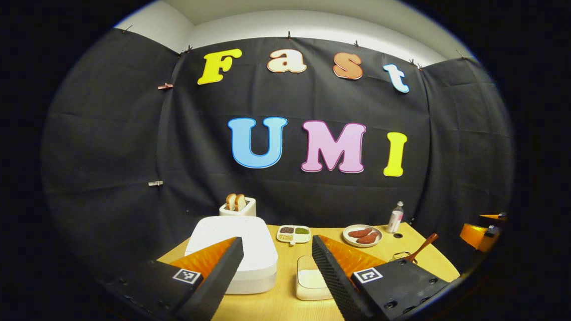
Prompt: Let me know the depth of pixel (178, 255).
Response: 40.0 cm, roughly.

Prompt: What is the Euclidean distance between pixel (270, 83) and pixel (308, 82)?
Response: Approximately 22.5 cm.

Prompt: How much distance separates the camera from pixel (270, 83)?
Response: 82.9 cm from the camera.

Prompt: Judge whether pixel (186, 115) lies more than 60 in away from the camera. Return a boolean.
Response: false

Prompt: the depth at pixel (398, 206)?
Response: 60.9 cm or so.

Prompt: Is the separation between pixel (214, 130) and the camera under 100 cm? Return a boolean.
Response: true

